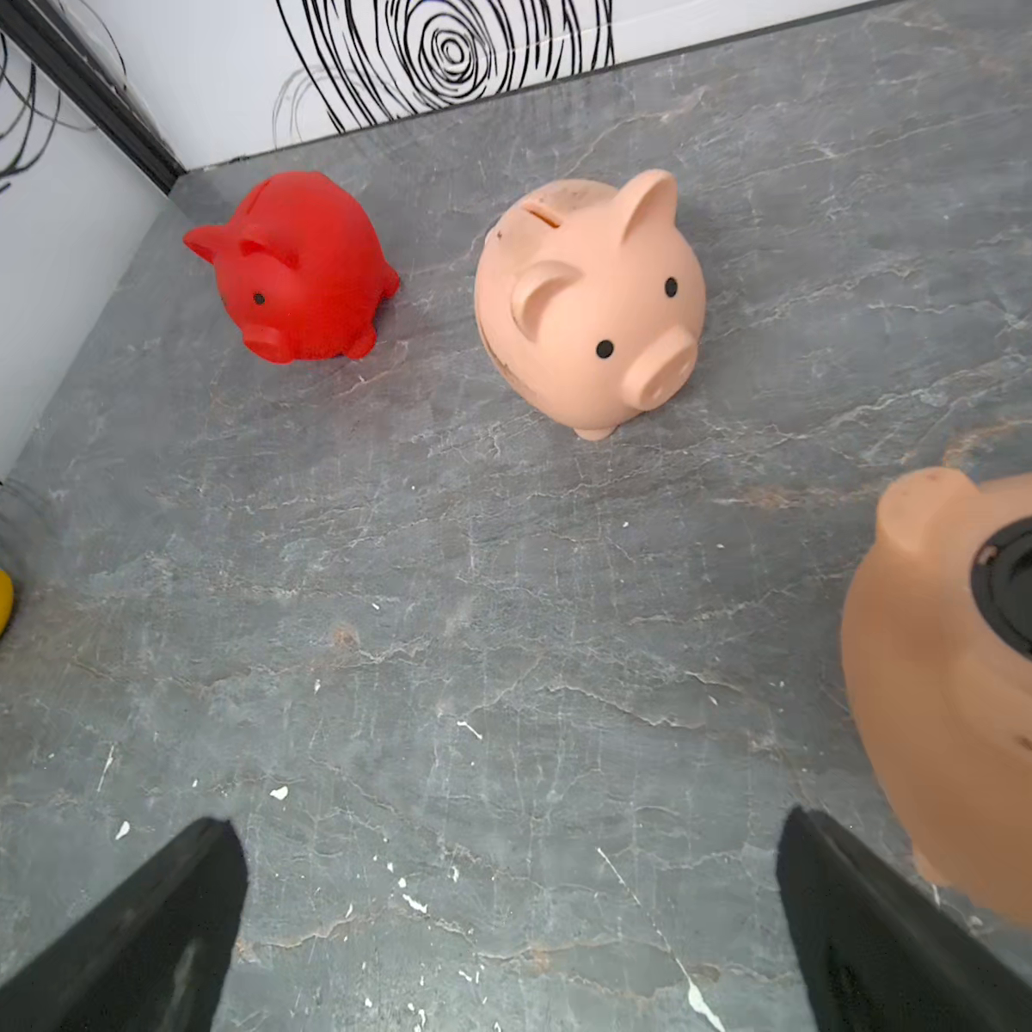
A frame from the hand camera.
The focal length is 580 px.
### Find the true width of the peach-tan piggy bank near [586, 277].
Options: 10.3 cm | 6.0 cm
10.3 cm

